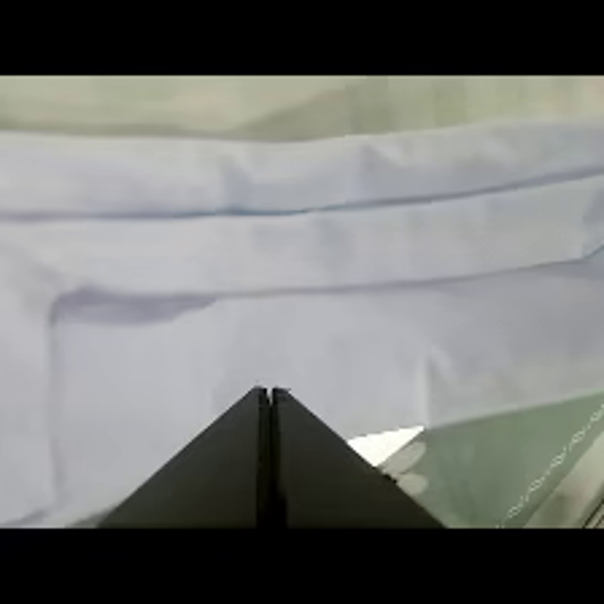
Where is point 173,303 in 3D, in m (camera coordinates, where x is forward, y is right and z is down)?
(0.324, -0.054, -0.005)

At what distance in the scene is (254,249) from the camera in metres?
0.350

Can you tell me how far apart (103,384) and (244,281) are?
92 millimetres

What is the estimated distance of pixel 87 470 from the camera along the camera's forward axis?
11.64 inches

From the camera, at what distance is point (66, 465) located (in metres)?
0.290

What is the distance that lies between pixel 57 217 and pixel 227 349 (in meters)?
0.108

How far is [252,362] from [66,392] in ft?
0.332

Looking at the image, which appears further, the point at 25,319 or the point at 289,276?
the point at 289,276

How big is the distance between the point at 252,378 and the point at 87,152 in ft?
0.466

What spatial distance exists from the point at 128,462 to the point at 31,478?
0.147ft

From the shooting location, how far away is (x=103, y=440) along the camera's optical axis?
0.301 m

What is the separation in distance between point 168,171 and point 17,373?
12.1 centimetres

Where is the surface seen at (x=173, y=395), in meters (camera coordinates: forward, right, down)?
(0.323, -0.054, 0.041)

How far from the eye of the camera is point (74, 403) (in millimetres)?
293

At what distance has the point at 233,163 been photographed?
0.343m

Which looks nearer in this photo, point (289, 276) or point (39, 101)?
point (39, 101)

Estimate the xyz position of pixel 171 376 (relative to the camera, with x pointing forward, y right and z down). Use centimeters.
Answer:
(32.2, -5.5, 3.2)

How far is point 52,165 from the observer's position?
287mm

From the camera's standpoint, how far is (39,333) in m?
0.284

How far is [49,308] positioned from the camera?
0.943ft
